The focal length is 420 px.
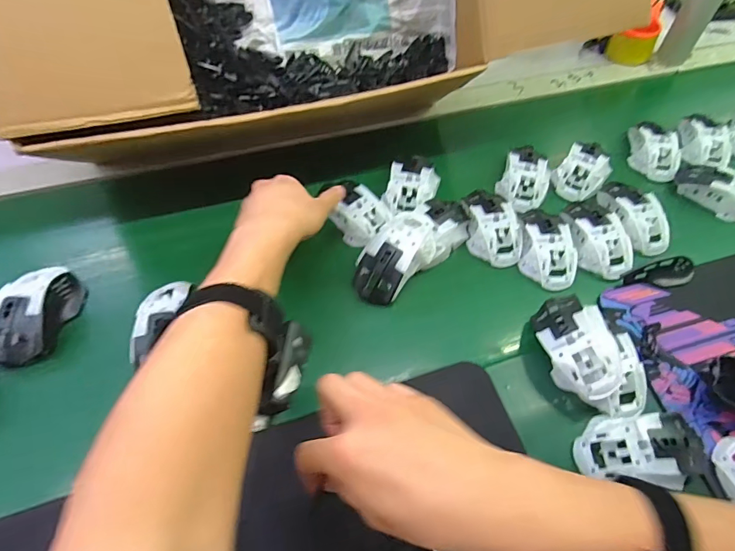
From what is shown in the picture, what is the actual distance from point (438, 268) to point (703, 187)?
1.280 ft

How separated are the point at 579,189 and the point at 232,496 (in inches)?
21.50

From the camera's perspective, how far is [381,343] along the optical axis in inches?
17.96

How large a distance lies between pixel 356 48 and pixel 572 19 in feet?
0.90

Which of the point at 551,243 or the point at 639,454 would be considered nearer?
the point at 639,454

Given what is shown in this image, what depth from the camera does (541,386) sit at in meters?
0.41

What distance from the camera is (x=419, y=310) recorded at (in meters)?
0.47

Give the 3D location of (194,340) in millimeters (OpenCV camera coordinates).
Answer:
(-94, 37, 240)

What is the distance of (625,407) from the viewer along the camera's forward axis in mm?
391

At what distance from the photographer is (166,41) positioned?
0.46 m

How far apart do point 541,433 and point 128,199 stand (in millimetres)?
632

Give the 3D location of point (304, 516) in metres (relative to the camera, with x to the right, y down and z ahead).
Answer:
(-0.052, 0.206, 0.353)

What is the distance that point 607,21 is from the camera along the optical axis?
0.50 meters

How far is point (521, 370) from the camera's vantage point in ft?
1.37

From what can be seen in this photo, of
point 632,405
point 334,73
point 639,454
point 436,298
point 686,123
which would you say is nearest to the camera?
point 639,454

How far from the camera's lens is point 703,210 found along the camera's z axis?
554mm

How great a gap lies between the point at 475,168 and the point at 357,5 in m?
0.49

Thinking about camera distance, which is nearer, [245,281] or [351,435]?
[351,435]

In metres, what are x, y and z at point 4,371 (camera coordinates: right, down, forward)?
(-0.360, 0.098, 0.452)

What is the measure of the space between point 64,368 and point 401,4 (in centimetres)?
58.4

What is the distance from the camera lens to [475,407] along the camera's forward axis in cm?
40.1

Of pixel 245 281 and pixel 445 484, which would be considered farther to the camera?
pixel 245 281

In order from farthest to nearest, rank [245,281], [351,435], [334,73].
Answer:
[334,73]
[245,281]
[351,435]
